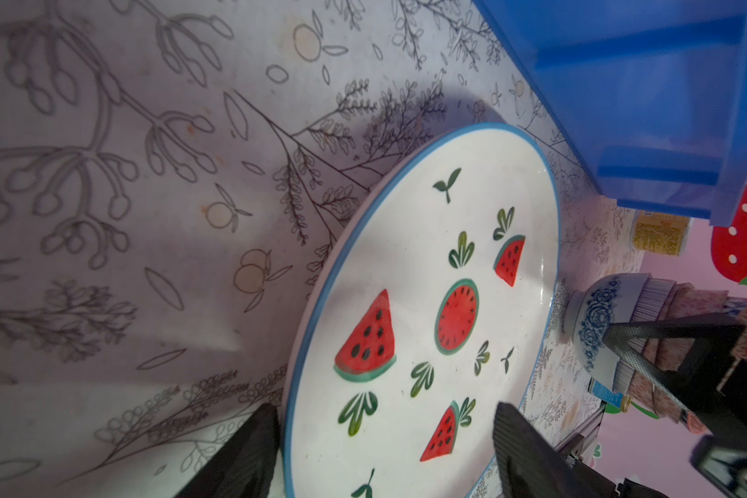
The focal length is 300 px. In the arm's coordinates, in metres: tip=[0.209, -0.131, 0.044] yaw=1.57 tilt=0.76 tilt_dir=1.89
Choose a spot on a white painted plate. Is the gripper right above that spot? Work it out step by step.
White painted plate: pixel (366, 340)
Going straight down, the gripper lands at: (336, 377)
Error right in the picture ~ 0.015 m
Error up in the picture ~ 0.008 m
Picture right, in the arm's axes = (cos(yaw), sin(yaw)) = (cos(1.57), sin(1.57)) = (0.001, 1.000)
Picture up, in the arm's axes = (-sin(yaw), cos(yaw)) = (-1.000, 0.001)
Move = error right * picture right + error up * picture up = 0.015 * (0.001, 1.000) + 0.008 * (-1.000, 0.001) = (-0.008, 0.015) m
Target = tip + move = (0.209, -0.131) + (-0.008, 0.015) = (0.201, -0.116) m
Distance to move = sqrt((-0.008)**2 + 0.015**2) = 0.017 m
Lined up (within 0.02 m)? 0.017 < 0.02, so yes
